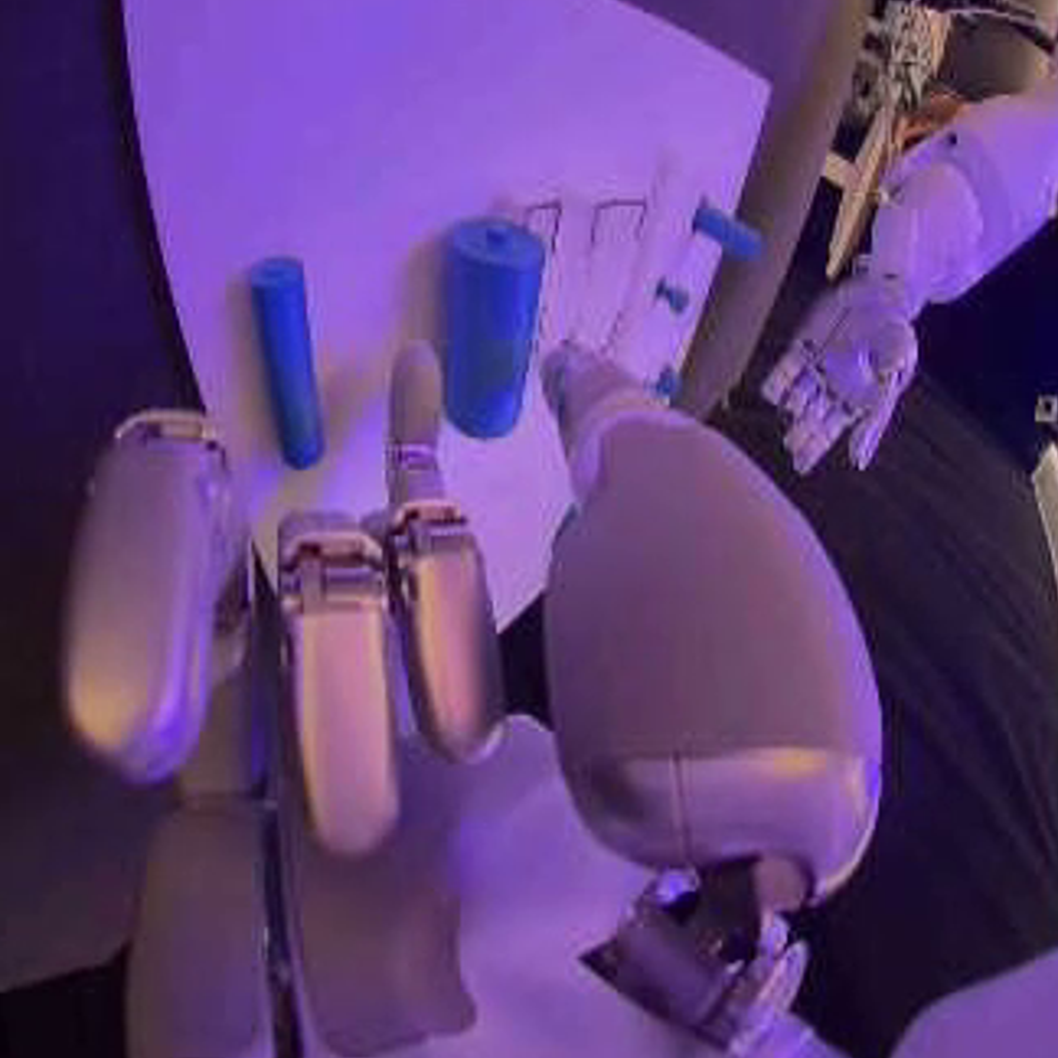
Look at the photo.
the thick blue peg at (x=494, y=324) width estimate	2.9 cm.
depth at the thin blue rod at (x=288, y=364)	10.3 cm.
